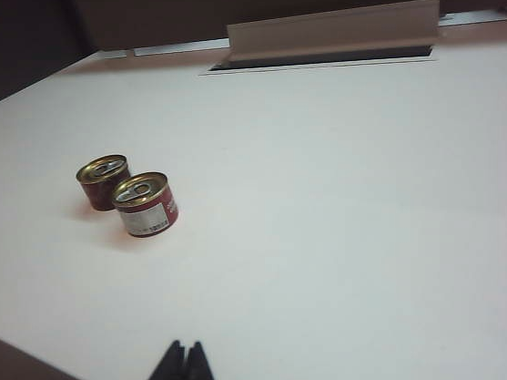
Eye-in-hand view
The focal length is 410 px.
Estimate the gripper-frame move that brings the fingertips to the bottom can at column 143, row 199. Left by 6.9 centimetres, down by 11.0 centimetres, forward by 24.6 centimetres.
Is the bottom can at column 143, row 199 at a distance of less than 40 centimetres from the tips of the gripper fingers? Yes.
